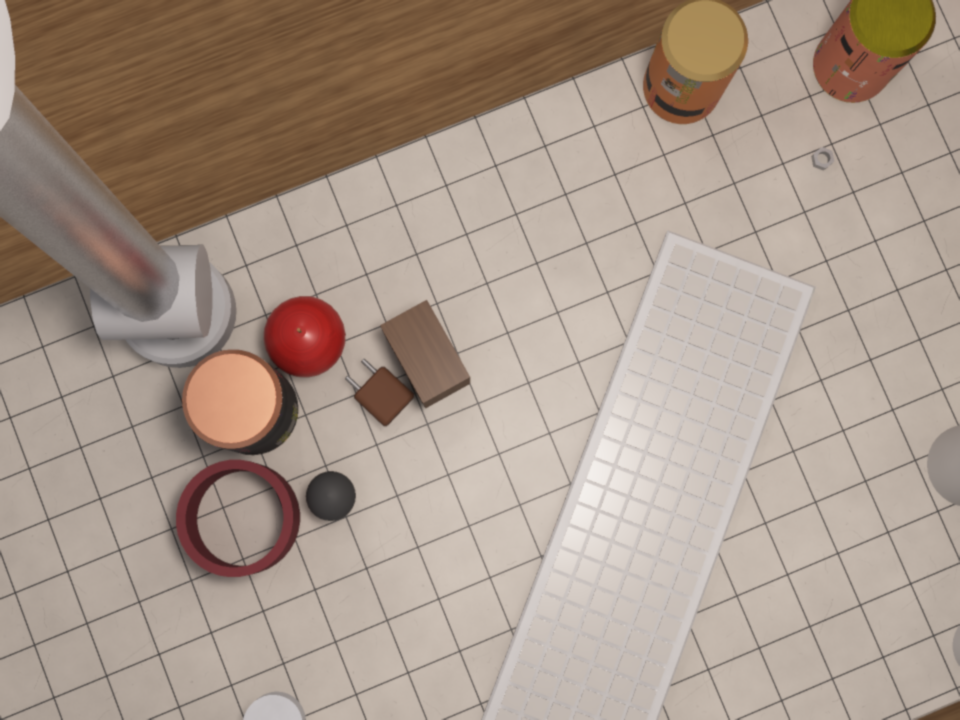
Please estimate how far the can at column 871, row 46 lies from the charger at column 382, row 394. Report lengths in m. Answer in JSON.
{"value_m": 0.465}

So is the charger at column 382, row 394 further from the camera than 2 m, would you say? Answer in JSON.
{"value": false}

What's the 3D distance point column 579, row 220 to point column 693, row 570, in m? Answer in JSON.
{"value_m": 0.301}

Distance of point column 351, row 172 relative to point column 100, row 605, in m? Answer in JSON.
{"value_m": 0.408}

